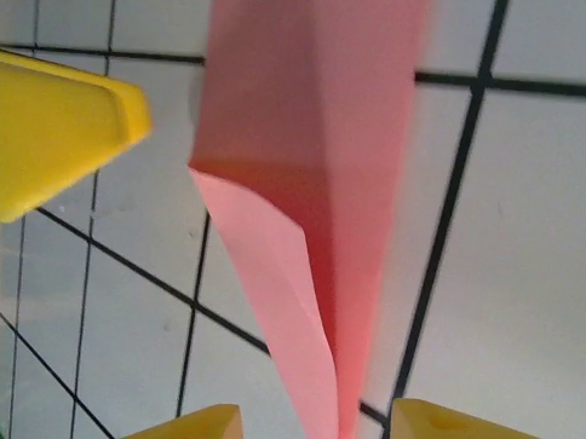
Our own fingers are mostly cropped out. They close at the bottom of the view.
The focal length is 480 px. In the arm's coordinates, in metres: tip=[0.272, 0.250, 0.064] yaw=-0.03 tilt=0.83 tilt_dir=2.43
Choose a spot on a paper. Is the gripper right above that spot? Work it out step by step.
Paper: at (316, 34)
Where the gripper would land: (438, 374)
Gap right in the image ≈ -0.036 m
Gap up in the image ≈ 0.106 m
Image right, in the arm's axes = (cos(yaw), sin(yaw)) = (cos(-0.03), sin(-0.03)) = (1.000, -0.030)
Image up, in the arm's axes = (-sin(yaw), cos(yaw)) = (0.030, 1.000)
Move = gap right × image right + gap up × image up = -0.036 × (1.000, -0.030) + 0.106 × (0.030, 1.000) = (-0.033, 0.107) m
Goal = tip + move = (0.272, 0.250) + (-0.033, 0.107) = (0.239, 0.357) m
Length of the move = √((-0.033)² + 0.107²) = 0.112 m
Lined up (within 0.02 m)? 0.112 ≥ 0.02, so no
